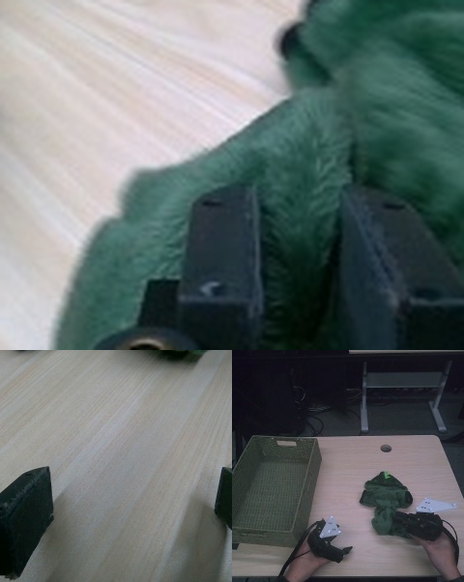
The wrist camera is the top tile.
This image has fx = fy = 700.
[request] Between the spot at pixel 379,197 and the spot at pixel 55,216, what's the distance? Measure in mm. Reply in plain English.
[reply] Roughly 147 mm.
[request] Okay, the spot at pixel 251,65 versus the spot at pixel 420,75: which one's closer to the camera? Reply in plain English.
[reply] Pretty sure it's the spot at pixel 420,75.
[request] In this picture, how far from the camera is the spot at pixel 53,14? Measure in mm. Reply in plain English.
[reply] The depth is 304 mm.
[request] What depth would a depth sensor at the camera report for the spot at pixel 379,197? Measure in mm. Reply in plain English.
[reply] Depth: 102 mm.
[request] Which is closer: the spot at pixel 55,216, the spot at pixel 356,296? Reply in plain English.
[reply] The spot at pixel 356,296, it seems.
